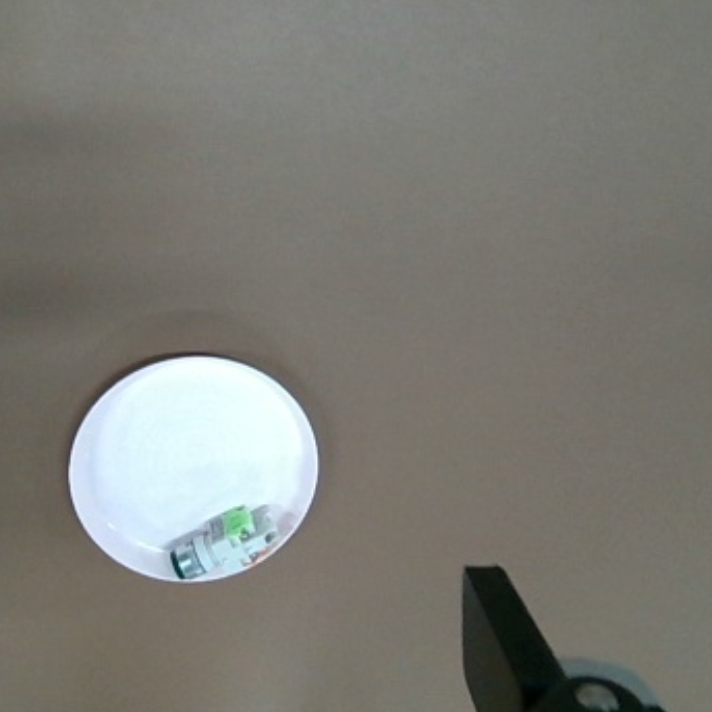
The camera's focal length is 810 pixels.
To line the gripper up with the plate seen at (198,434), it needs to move 5 cm left.
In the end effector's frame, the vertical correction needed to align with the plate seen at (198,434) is 10 cm down.
